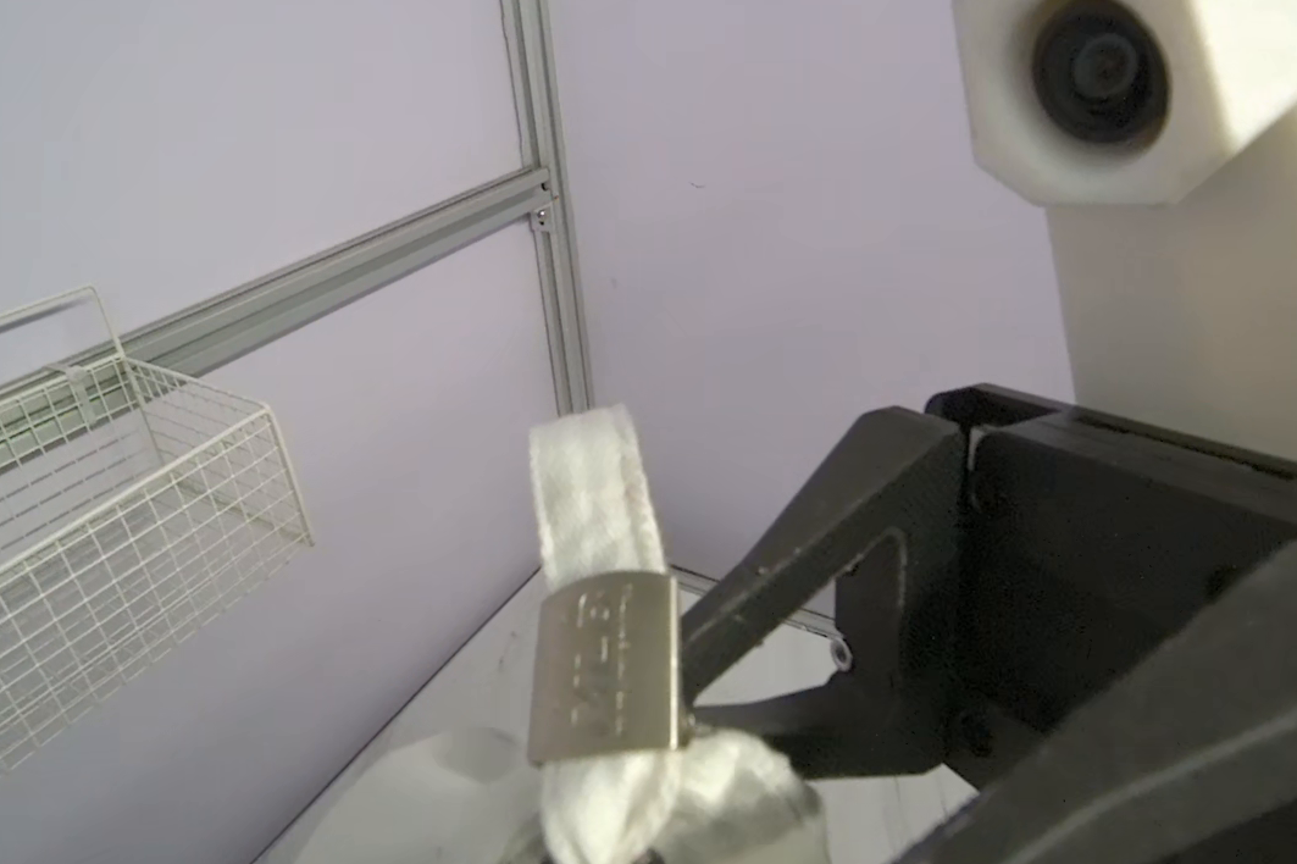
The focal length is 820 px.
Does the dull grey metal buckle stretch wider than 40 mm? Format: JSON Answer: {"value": false}
